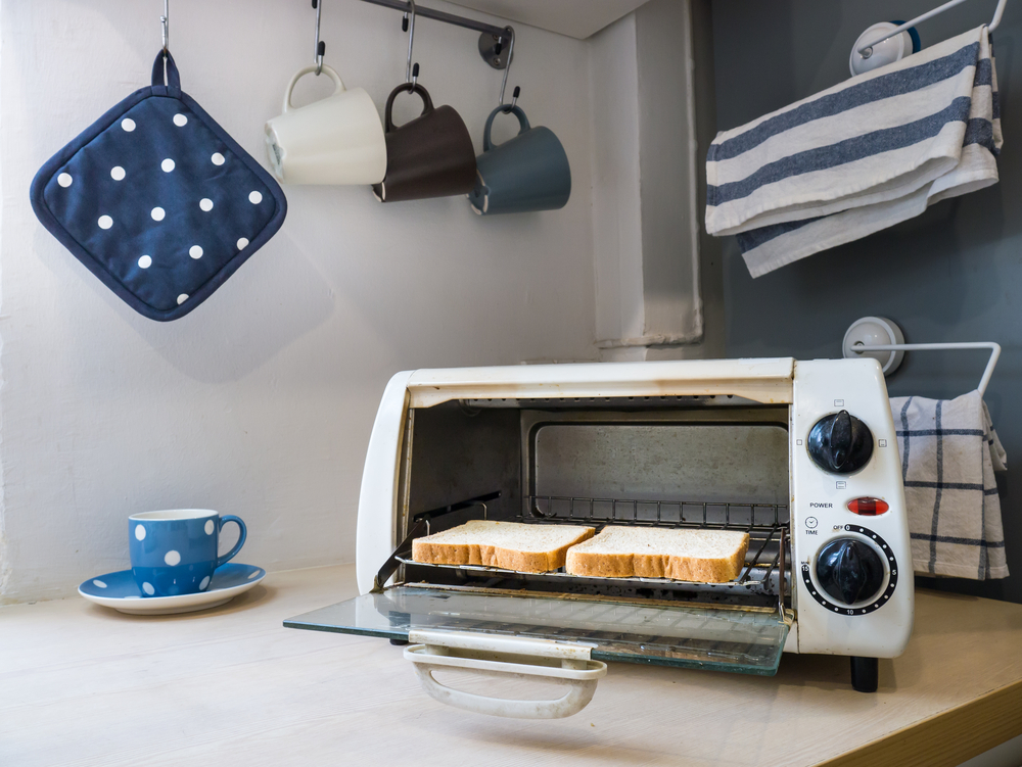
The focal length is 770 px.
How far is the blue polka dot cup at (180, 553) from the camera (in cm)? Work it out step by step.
Edges: (129, 542), (245, 542)
True span ≈ 12.8 cm
Span in pixels = 245 - 129 = 116 px
Depth = focal length × true span / span in pixels = 770 × 12.8 / 116 = 85.0 cm
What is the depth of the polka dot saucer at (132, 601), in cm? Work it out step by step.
Edges: (78, 587), (265, 574)
True span ≈ 20.9 cm
Span in pixels = √((265 - 78)² + (587 - 574)²) = 187 px
Depth = focal length × true span / span in pixels = 770 × 20.9 / 187 = 86.1 cm
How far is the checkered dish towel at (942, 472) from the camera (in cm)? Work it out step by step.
Edges: (943, 400), (968, 578)
True span ≈ 19.8 cm
Span in pixels = √((968 - 943)² + (578 - 400)²) = 180 px
Depth = focal length × true span / span in pixels = 770 × 19.8 / 180 = 84.7 cm
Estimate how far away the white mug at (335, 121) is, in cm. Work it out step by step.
Edges: (264, 127), (383, 127)
True span ≈ 15.3 cm
Span in pixels = 383 - 264 = 119 px
Depth = focal length × true span / span in pixels = 770 × 15.3 / 119 = 99.0 cm
